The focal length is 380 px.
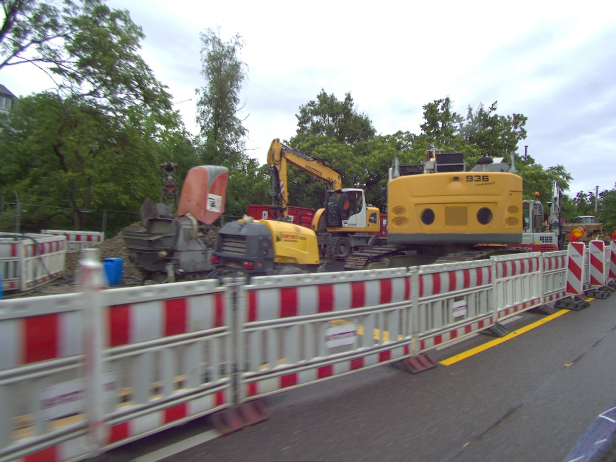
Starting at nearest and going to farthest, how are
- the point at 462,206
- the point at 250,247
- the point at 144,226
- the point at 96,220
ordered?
the point at 250,247, the point at 462,206, the point at 144,226, the point at 96,220

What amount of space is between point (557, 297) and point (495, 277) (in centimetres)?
303

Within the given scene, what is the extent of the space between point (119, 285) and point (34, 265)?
181cm

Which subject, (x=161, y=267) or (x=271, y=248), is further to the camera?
(x=161, y=267)

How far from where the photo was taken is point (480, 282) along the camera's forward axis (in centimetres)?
547

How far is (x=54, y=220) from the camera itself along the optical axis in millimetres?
19940

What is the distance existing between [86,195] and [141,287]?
13113 millimetres

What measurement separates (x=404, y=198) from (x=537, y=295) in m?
3.27

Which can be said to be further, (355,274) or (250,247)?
(355,274)

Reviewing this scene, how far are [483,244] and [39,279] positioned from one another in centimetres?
1017

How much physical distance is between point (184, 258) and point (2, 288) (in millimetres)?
3350

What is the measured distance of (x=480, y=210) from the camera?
8245 mm

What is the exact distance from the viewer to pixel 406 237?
8.87 m

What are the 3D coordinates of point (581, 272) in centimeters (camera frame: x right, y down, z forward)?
(619, 89, 871)

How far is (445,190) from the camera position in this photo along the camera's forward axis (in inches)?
331

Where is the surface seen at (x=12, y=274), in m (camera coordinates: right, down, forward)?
(-5.98, 0.85, 7.70)

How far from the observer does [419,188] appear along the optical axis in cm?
867

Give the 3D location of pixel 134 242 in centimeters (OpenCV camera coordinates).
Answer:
(-382, 24, 839)

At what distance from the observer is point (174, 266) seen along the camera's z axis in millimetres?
8600

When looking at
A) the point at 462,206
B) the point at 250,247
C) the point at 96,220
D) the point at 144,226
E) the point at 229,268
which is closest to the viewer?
the point at 250,247

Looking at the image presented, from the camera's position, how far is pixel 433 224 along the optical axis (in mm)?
8495

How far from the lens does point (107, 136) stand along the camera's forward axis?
64.2ft
